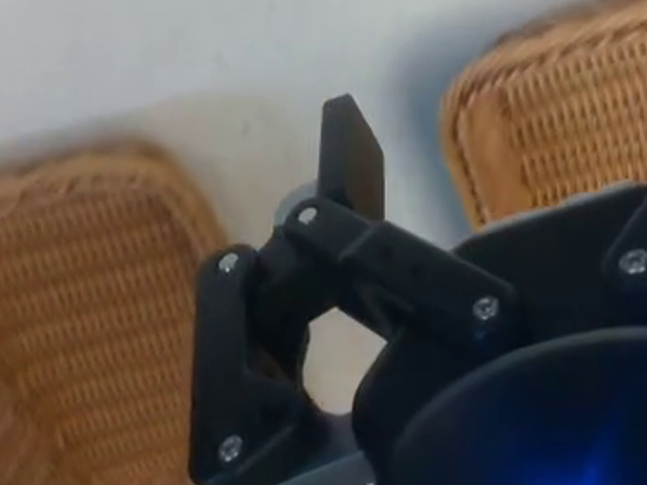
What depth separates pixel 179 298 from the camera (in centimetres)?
59.8

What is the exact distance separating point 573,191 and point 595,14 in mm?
124

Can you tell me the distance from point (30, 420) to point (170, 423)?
0.081 meters

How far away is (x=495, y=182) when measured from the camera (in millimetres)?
500

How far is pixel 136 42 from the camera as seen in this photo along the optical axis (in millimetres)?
507

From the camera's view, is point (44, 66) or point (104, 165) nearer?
point (104, 165)

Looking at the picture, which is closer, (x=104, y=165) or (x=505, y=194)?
(x=104, y=165)

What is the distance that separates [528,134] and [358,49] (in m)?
0.096

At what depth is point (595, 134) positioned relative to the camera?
524 millimetres

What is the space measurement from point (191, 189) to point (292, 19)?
94 mm

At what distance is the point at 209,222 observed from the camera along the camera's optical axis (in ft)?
1.643

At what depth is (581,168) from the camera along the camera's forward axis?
53.8cm

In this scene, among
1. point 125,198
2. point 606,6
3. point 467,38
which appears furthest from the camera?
point 125,198

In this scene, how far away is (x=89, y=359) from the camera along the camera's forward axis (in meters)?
0.628

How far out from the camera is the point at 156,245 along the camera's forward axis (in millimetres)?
574

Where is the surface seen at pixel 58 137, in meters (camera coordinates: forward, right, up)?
(0.540, -0.132, 0.053)

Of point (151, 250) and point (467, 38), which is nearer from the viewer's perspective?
point (467, 38)

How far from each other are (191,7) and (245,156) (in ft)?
0.285

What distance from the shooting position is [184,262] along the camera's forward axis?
0.582m

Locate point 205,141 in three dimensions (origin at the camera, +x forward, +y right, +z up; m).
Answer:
(0.543, -0.060, 0.052)

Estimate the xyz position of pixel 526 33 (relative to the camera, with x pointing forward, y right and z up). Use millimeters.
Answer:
(464, 91, 94)

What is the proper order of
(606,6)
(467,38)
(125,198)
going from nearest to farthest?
(606,6) → (467,38) → (125,198)

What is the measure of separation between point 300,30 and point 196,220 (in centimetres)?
10.3
